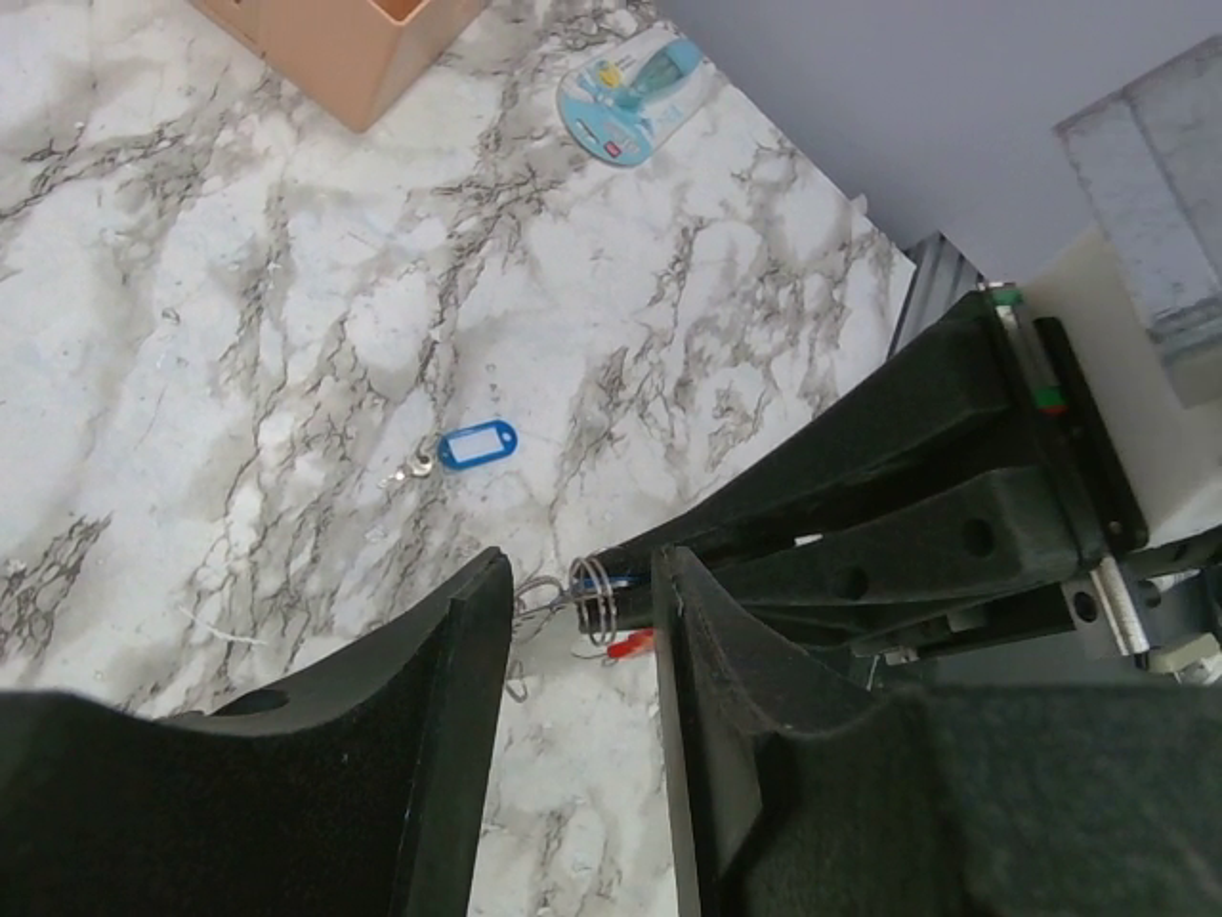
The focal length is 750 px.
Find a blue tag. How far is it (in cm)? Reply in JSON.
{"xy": [482, 444], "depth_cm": 42.9}
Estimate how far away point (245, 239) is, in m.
0.391
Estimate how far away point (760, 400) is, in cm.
55.6
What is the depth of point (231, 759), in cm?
4.4
